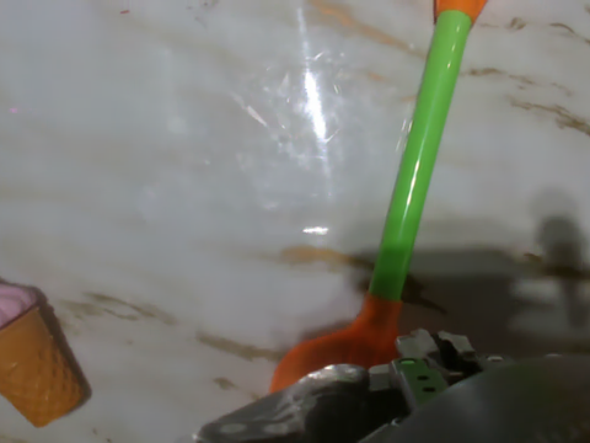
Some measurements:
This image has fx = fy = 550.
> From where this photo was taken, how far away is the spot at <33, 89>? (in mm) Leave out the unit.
349
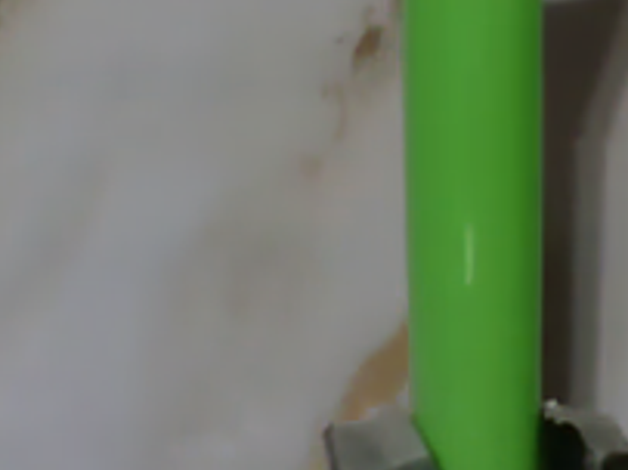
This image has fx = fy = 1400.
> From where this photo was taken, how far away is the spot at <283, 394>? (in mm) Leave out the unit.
309
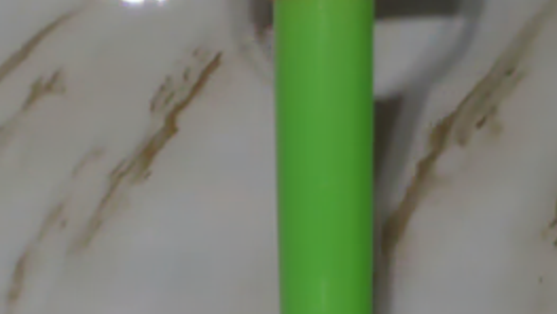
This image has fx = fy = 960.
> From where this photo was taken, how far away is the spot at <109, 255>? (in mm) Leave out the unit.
328
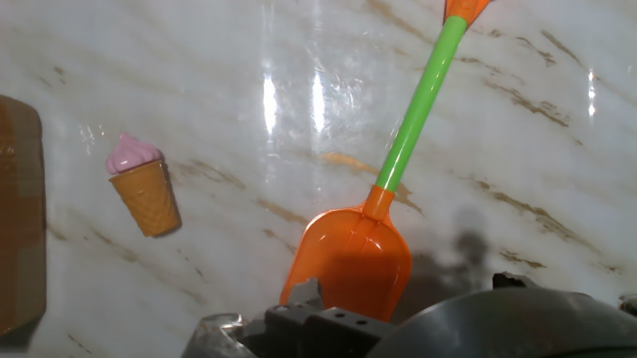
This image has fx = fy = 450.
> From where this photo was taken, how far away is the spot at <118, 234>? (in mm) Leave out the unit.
429
